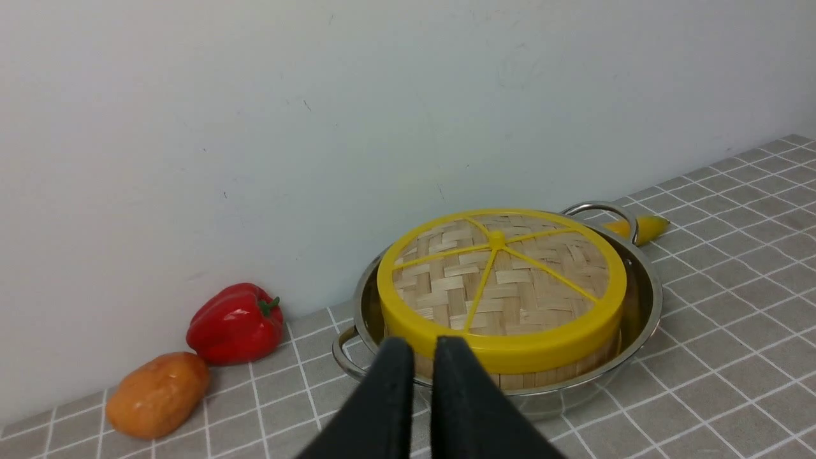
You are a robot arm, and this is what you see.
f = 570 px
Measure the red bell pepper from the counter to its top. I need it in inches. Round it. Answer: approximately 3 inches
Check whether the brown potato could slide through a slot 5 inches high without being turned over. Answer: yes
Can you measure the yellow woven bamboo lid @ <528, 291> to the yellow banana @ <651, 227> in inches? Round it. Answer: approximately 11 inches
